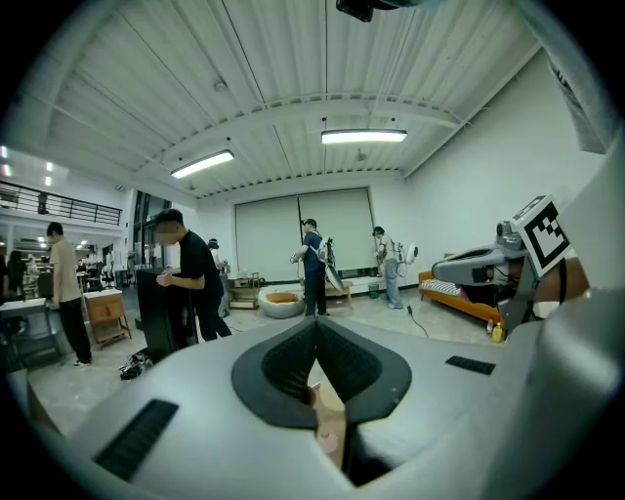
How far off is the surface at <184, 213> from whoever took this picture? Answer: 11.8 feet.
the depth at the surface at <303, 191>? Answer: 11.5 feet.
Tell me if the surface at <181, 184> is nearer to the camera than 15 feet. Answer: Yes.
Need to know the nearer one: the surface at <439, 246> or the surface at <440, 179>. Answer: The surface at <440, 179>.
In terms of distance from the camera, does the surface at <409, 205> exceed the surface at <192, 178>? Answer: Yes.
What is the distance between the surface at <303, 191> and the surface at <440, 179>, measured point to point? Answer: 10.1 feet.
